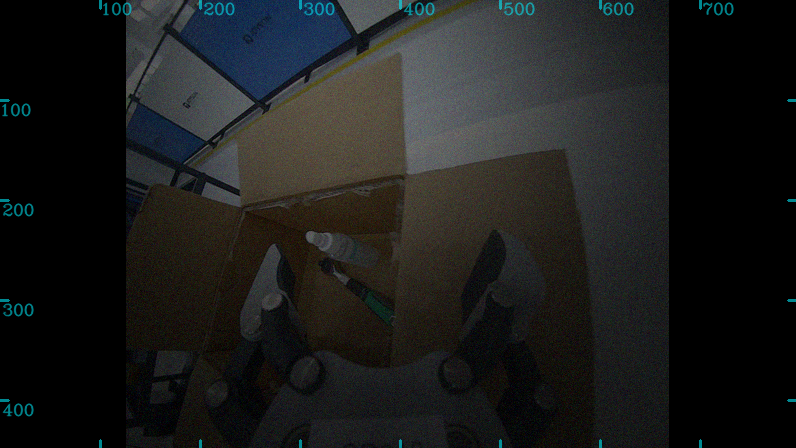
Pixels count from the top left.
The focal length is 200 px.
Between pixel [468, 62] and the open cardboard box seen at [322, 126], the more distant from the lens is pixel [468, 62].
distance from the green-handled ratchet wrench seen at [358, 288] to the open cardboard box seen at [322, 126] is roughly 0.24 metres
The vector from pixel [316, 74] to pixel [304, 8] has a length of 0.64 metres.
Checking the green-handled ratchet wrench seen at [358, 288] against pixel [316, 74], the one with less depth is the green-handled ratchet wrench seen at [358, 288].
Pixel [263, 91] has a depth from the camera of 2.32 metres.
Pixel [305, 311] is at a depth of 0.40 metres.
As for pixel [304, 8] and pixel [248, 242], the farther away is pixel [304, 8].
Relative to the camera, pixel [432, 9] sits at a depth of 1.62 metres.
